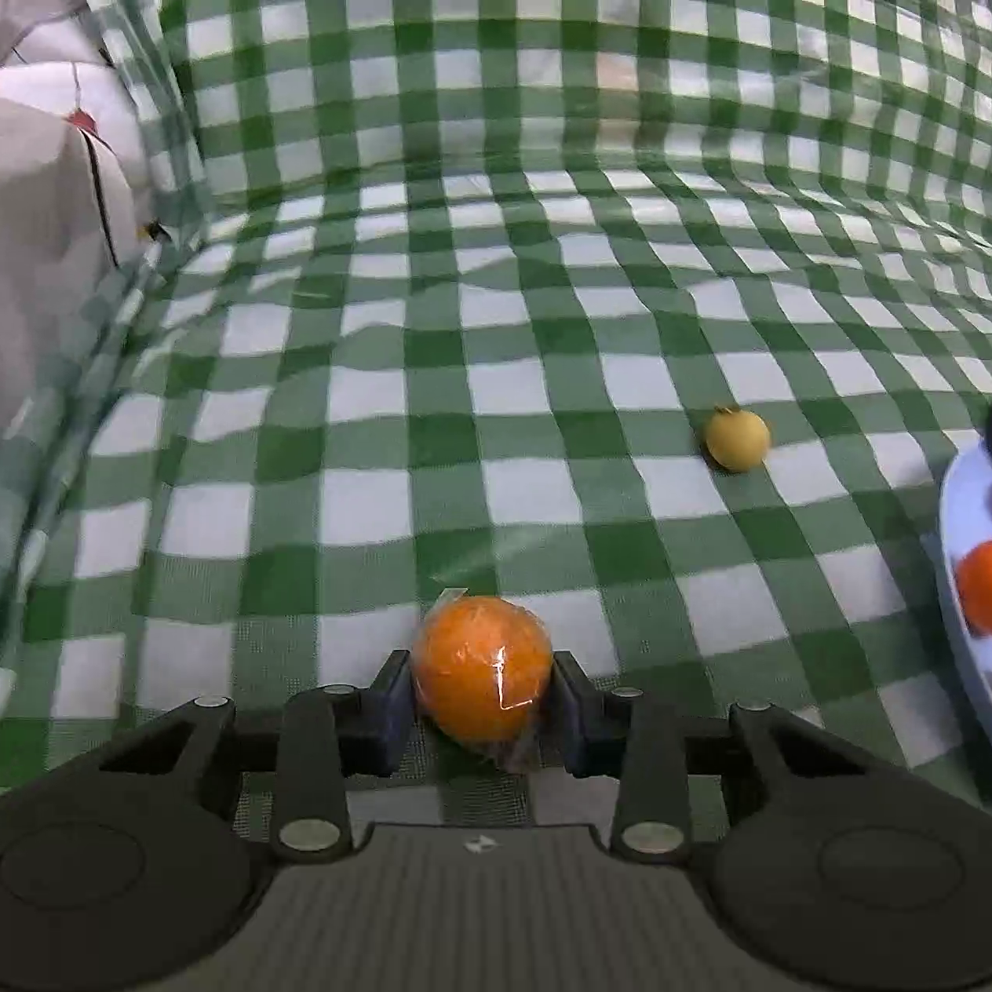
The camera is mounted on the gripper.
To fit around the orange at (481, 653), the fingers should spread 33 mm.
The pale blue plate has a depth from the camera of 204 mm.
The green checked cloth has a depth from the camera of 289 mm.
For the small yellowish fruit at (738, 437) versus the orange at (481, 653), closer to the camera is the orange.
